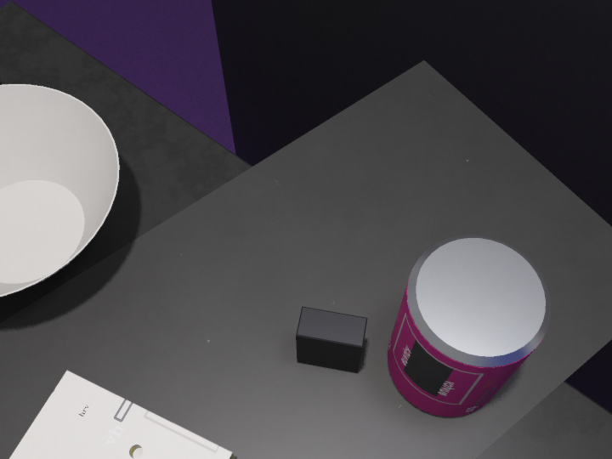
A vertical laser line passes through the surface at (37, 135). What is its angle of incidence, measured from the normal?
57°
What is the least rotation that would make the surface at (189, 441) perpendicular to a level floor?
90°
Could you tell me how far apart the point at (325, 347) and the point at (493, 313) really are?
11cm
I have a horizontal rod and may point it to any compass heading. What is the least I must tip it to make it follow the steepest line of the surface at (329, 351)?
90°
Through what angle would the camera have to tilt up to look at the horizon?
61°
